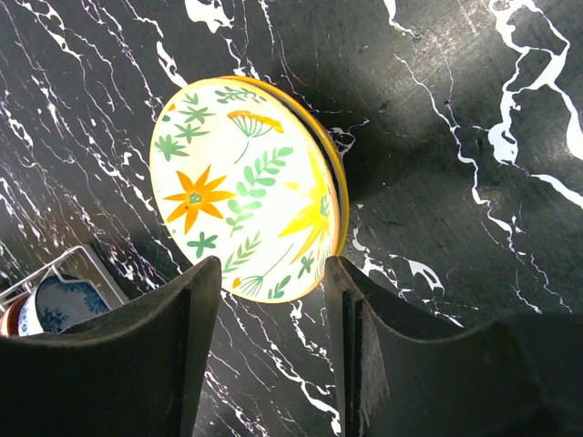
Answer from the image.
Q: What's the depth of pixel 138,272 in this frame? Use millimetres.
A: 400 millimetres
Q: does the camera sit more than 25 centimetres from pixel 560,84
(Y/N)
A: N
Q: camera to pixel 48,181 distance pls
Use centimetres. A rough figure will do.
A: 42 centimetres
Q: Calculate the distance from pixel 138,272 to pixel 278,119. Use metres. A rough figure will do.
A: 0.28 metres
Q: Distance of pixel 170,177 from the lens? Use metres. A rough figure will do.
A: 0.22 metres
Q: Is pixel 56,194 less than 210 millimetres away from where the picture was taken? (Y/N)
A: N
